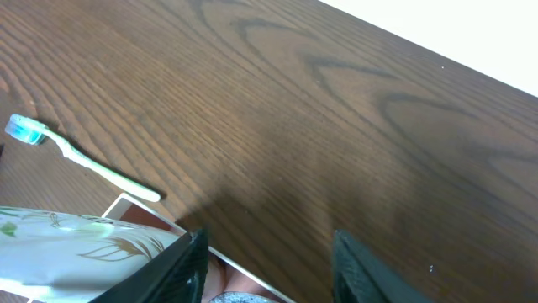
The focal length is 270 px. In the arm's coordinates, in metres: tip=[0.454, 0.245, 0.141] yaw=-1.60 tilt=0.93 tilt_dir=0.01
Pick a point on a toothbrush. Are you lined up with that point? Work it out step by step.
Toothbrush: pixel (29, 130)
Going straight down, the gripper lands at: (274, 278)
Offset right in the picture ≈ -0.256 m
Offset up in the picture ≈ 0.136 m
Picture right, in the arm's axes = (cos(yaw), sin(yaw)) = (cos(-1.60), sin(-1.60)) = (-0.029, -1.000)
Picture up, in the arm's axes = (-sin(yaw), cos(yaw)) = (1.000, -0.029)
Move = offset right × picture right + offset up × picture up = -0.256 × (-0.029, -1.000) + 0.136 × (1.000, -0.029) = (0.143, 0.252) m
New position = tip + move = (0.454, 0.245) + (0.143, 0.252) = (0.597, 0.497) m
Length of the move = √(0.143² + 0.252²) = 0.290 m
Lined up (within 0.02 m)? 0.290 ≥ 0.02, so no
